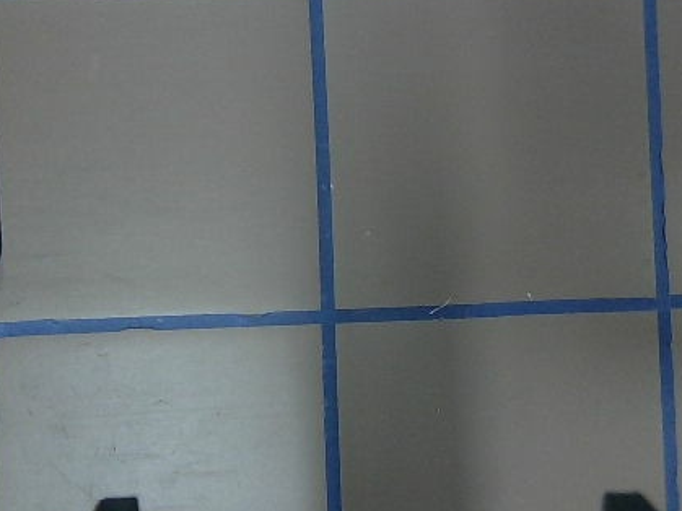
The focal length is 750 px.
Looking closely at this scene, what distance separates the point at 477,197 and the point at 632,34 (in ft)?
0.543

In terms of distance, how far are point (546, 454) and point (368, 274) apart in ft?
0.592

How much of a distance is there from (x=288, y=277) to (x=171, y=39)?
0.189 metres

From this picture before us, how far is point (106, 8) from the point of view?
1.728ft

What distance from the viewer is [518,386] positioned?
0.545m

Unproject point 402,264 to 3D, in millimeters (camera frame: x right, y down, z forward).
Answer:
(44, 6, 540)

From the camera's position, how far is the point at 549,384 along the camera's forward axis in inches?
21.53

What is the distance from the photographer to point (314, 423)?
0.534m

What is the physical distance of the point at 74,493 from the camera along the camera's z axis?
20.51 inches

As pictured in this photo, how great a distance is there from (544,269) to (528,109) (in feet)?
0.380

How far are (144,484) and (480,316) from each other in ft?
0.870

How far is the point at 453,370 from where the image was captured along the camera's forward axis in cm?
54.2

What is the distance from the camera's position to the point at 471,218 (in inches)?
21.43

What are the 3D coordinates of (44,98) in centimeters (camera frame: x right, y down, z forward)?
(-21.0, -11.1, 52.3)

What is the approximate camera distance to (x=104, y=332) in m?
0.524

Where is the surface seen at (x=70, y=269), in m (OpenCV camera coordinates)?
(-0.190, 0.010, 0.523)

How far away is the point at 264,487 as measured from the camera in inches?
20.90
